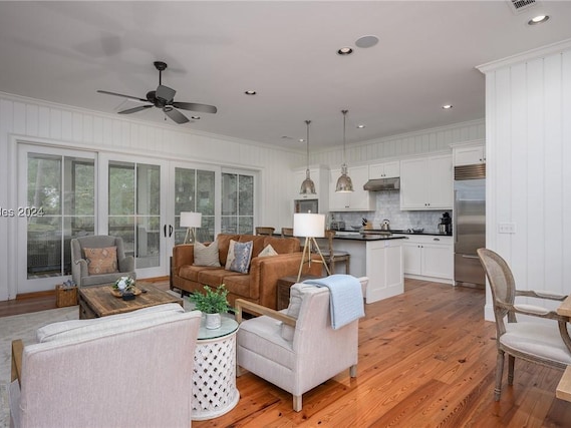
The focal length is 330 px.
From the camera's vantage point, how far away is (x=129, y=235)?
5.74m

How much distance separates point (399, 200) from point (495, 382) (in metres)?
4.88

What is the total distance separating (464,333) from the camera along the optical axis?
3367 mm

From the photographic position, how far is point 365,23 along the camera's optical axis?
2.85m

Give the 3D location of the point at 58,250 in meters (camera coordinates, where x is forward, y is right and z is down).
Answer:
(5.07, -3.48, 0.55)

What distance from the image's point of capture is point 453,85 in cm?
424

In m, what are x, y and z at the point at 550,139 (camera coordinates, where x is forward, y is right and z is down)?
(3.30, 2.66, -0.75)

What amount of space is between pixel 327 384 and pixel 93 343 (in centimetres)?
174

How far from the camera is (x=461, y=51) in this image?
336 cm

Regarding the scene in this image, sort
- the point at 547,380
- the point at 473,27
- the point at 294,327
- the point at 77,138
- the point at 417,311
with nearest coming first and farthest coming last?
the point at 294,327, the point at 547,380, the point at 473,27, the point at 417,311, the point at 77,138

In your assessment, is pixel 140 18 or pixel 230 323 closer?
pixel 230 323

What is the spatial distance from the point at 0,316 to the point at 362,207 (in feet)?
20.4

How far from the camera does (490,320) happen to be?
3732mm

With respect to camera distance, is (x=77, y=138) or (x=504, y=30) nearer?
(x=504, y=30)

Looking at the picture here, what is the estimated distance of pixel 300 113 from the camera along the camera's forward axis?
17.7 feet

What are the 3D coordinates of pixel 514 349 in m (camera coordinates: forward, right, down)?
(2.06, 1.43, 0.85)

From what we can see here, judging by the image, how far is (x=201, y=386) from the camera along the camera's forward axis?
198cm

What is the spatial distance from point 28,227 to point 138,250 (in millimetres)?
1610

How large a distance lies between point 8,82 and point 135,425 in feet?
15.5

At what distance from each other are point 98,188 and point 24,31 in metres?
2.78

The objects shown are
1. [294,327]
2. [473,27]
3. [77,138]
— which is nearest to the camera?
[294,327]

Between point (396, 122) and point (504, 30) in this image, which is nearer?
point (504, 30)

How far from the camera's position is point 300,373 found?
2010 millimetres
